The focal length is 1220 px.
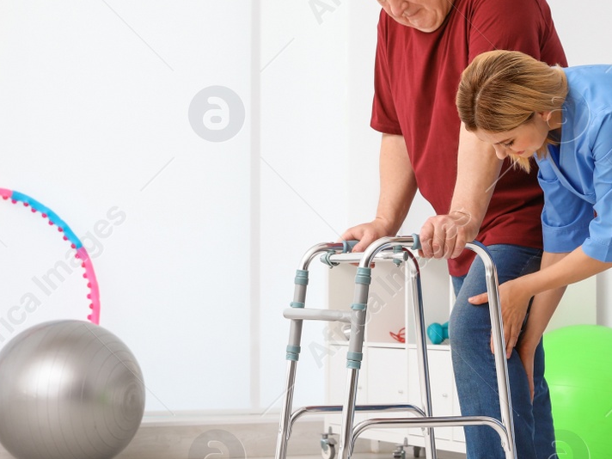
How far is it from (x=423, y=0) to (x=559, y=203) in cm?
55

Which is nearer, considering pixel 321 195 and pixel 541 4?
pixel 541 4

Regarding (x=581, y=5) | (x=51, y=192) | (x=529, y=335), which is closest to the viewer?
(x=529, y=335)

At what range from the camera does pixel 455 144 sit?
2679 mm

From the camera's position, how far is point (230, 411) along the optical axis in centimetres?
601

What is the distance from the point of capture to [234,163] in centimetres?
615

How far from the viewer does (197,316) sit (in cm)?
603

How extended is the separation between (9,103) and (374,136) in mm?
1691

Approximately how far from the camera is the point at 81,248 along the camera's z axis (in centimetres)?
570

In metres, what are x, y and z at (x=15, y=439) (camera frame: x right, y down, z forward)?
(-1.14, 0.83, 4.89)

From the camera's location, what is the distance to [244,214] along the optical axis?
6.15 meters

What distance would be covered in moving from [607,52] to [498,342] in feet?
8.63

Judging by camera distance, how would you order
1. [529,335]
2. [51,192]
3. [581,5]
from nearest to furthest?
1. [529,335]
2. [581,5]
3. [51,192]

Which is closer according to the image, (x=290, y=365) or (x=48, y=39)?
(x=290, y=365)

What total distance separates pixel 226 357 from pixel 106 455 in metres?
1.19

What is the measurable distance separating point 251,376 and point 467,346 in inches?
142

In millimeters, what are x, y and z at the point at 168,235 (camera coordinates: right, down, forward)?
(-663, 29, 6010)

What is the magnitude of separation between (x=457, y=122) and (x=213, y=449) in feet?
10.6

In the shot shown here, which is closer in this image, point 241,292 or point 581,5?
point 581,5

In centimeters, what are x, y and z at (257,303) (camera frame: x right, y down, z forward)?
(-24, 37, 614)

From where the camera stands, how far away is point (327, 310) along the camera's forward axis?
93.7 inches

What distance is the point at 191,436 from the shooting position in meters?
5.53

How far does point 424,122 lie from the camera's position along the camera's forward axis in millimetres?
2766
